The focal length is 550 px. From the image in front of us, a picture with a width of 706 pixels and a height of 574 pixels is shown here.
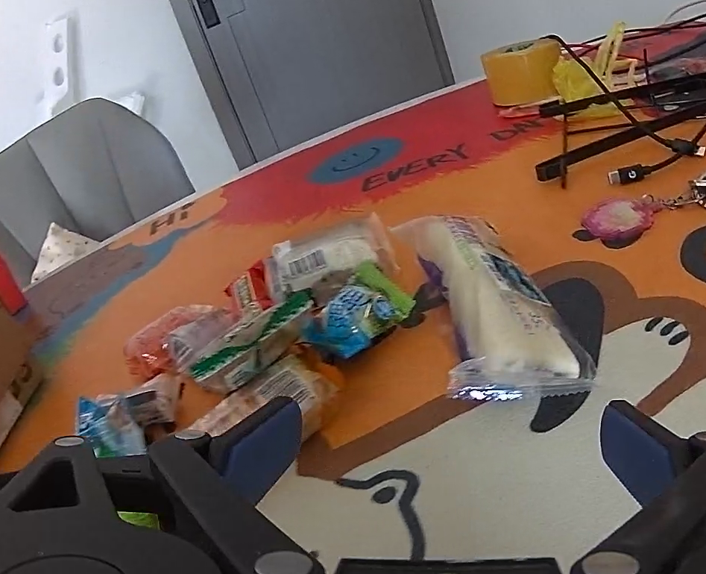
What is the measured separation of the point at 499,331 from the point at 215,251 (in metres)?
0.313

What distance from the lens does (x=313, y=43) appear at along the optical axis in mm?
1854

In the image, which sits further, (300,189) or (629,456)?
(300,189)

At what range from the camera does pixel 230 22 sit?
5.782 ft

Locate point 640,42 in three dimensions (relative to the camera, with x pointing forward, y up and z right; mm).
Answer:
(557, 296, 335)

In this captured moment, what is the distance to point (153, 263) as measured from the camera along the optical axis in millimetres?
496

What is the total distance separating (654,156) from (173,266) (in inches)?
15.51

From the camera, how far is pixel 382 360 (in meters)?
0.268

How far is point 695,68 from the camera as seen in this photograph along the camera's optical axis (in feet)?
1.290

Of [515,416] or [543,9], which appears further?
[543,9]

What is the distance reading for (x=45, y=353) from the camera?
0.434 m

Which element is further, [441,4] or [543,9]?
[441,4]

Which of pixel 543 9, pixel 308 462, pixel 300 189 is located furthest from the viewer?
pixel 543 9

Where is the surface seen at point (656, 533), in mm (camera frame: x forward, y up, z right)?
(58, -32, 37)

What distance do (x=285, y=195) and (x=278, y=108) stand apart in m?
1.552

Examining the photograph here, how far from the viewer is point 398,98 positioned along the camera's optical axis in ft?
6.575

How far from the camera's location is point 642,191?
0.992ft

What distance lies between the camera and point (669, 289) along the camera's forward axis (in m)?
0.228

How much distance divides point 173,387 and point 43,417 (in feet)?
0.470

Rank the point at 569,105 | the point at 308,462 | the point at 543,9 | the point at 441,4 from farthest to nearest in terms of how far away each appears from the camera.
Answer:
the point at 441,4 → the point at 543,9 → the point at 569,105 → the point at 308,462

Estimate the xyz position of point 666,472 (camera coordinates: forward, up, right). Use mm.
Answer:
(88, -36, 57)

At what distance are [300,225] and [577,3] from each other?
2.904 feet

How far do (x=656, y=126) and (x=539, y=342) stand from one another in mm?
252
